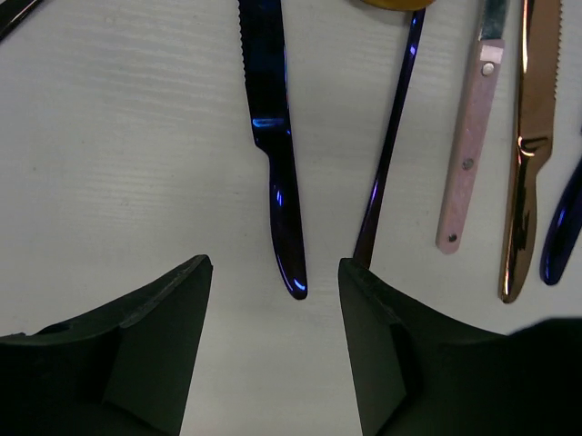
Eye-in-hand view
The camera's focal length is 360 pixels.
range to the pink-handled fork at [468, 163]: 18.5 cm
range to the slim dark handle at [391, 146]: 18.2 cm
range to the dark blue knife at [271, 118]: 17.1 cm
range to the spot at [127, 260]: 20.5 cm
range to the spot at [227, 284]: 21.8 cm
range to the spot at [193, 275]: 12.4 cm
